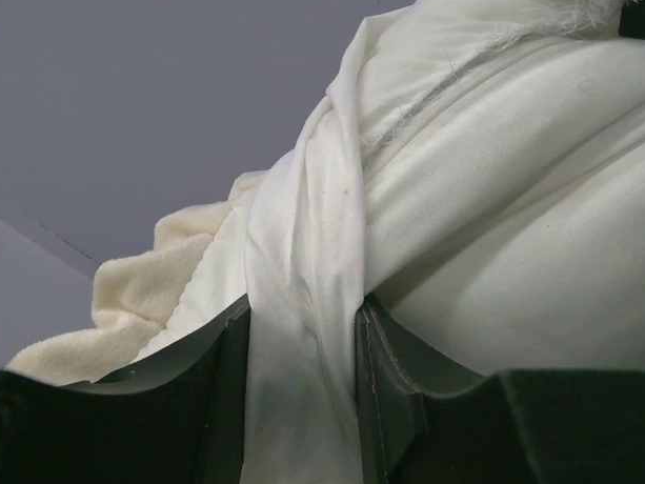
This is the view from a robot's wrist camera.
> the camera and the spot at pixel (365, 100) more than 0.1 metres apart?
Yep
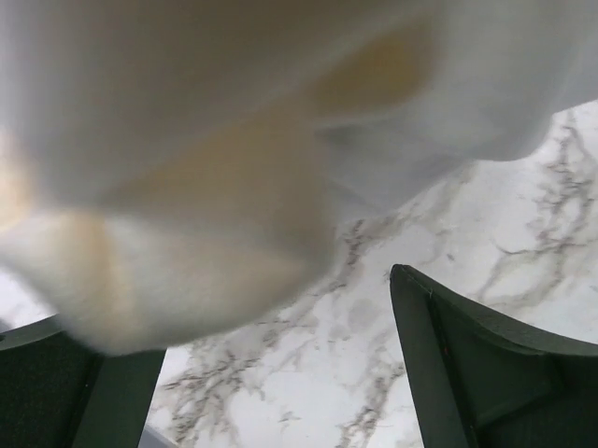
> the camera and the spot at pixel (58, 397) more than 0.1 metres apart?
Nope
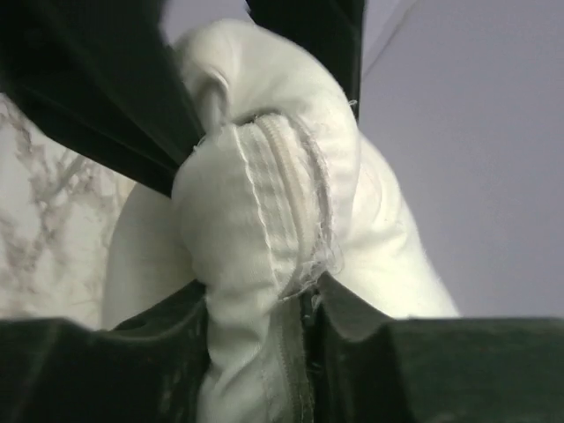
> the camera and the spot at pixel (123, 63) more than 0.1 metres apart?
Nope
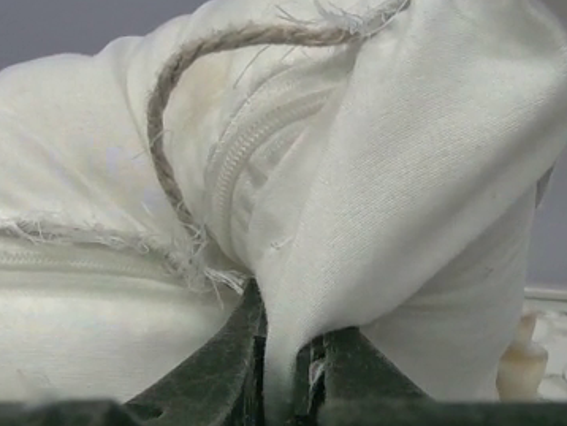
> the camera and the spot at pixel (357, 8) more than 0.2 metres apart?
Nope
